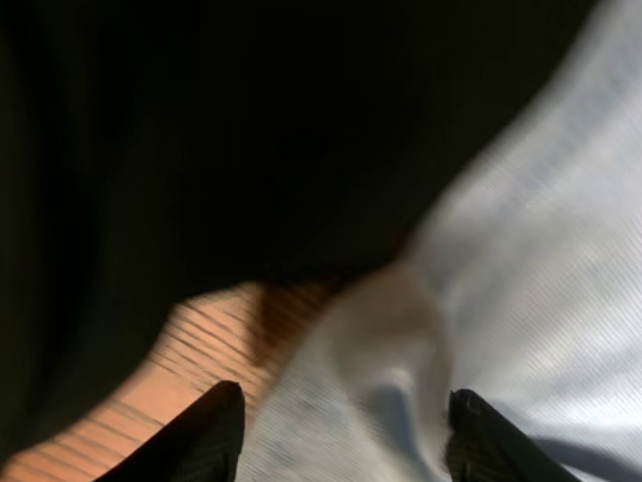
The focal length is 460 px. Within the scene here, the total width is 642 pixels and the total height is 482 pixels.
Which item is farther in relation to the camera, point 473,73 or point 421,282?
point 421,282

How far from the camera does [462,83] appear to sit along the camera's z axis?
0.230 feet

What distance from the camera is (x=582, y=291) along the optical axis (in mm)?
89

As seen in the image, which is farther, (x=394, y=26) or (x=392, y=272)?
(x=392, y=272)

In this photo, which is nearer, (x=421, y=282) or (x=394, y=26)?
(x=394, y=26)

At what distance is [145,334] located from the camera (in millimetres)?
94

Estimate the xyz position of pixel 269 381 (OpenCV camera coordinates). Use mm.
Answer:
(-12, 33, 107)

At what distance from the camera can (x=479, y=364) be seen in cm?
9.9

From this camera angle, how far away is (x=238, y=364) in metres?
0.11

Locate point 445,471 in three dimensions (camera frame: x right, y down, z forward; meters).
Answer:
(0.032, 0.058, 0.113)

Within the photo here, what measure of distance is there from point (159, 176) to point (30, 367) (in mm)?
49

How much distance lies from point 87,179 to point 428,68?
5.4 cm

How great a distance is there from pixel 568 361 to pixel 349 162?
0.07 m

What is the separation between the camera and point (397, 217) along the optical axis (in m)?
0.08

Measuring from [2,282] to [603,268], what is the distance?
10.9 centimetres

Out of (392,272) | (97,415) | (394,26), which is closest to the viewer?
(394,26)

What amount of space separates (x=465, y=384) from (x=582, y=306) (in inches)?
1.19

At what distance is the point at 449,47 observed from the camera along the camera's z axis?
67 millimetres

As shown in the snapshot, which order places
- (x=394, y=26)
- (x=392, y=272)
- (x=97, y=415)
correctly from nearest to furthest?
(x=394, y=26)
(x=392, y=272)
(x=97, y=415)

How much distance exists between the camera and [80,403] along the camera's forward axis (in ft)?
0.35

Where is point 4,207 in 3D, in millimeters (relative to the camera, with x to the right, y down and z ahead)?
(-48, -5, 72)

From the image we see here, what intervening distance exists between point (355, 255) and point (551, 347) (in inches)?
1.87

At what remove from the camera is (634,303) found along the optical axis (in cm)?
8.9
